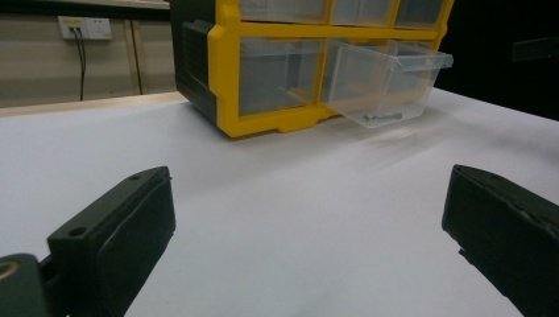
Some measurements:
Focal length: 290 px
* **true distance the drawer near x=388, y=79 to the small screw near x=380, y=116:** 4.4 cm
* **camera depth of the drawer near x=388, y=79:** 29.4 cm
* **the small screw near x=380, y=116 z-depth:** 32.1 cm
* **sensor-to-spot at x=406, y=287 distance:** 17.3 cm
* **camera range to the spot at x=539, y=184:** 30.0 cm
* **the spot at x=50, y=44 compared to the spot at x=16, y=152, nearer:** The spot at x=16, y=152
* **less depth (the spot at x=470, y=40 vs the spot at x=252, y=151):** The spot at x=252, y=151
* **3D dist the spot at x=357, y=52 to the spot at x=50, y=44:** 193.7 cm
